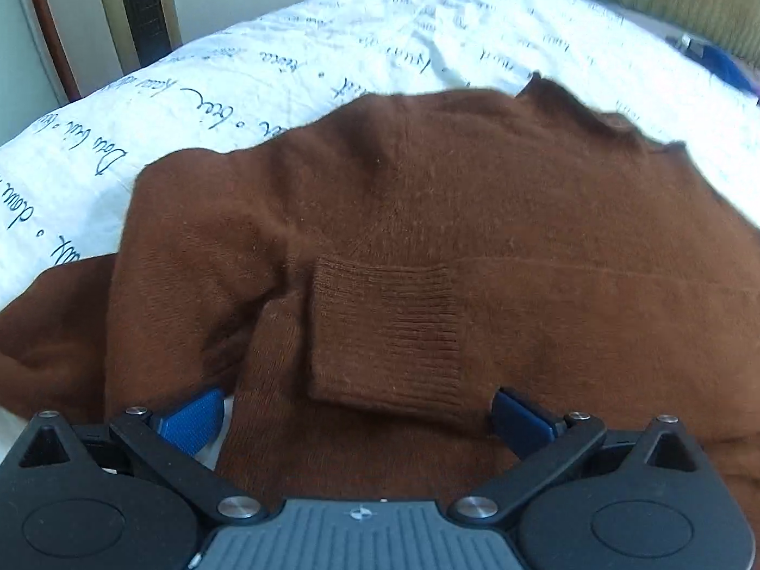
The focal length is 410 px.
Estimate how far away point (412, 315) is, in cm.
17.5
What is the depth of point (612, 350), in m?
0.171
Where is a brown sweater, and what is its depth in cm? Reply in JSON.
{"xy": [399, 257], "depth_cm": 19.1}
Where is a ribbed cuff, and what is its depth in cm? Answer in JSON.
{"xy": [384, 326], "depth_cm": 17.0}
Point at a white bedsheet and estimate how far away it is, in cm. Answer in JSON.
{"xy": [45, 200], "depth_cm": 20.4}
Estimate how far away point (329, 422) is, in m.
0.150
